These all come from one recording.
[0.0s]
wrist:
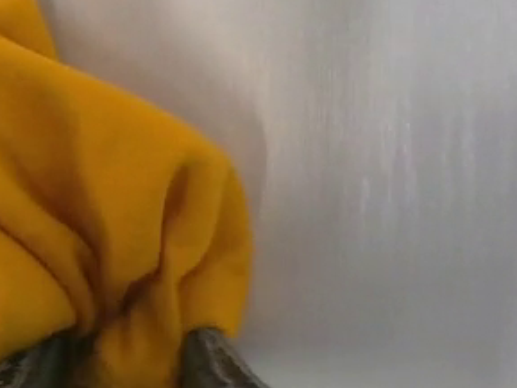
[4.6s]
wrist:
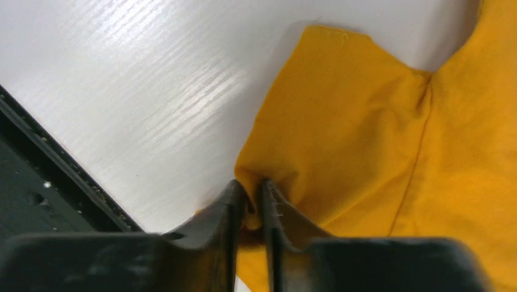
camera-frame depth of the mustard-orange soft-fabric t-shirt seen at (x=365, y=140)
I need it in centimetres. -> 13.9
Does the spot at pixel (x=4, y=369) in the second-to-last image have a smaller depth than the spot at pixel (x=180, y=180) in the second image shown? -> yes
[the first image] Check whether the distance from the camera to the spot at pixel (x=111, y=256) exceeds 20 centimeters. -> no
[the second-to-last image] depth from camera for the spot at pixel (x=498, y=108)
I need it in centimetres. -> 12.2
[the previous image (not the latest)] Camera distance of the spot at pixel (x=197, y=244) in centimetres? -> 12.9
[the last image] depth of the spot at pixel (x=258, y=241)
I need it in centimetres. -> 14.6
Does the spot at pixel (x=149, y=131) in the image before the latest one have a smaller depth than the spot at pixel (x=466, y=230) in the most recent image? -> yes
